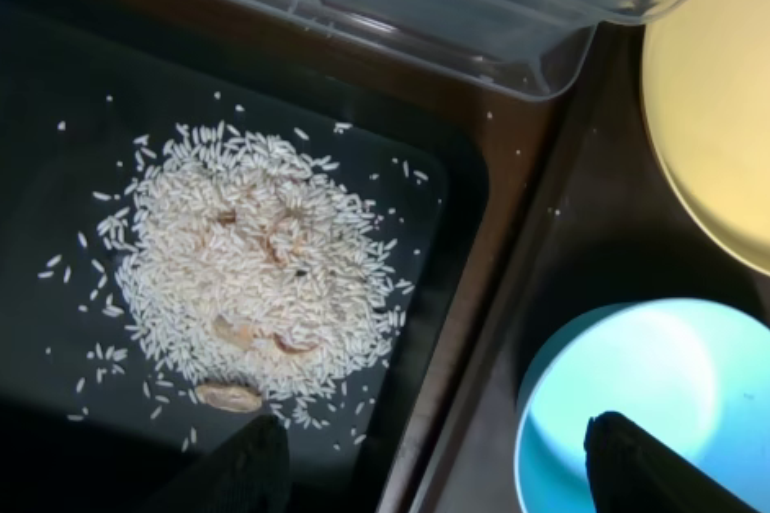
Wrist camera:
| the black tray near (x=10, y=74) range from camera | 208 mm |
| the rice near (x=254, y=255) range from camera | 216 mm |
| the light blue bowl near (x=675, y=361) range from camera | 243 mm |
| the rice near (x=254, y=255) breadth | 114 mm |
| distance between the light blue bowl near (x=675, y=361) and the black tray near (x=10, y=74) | 306 mm |
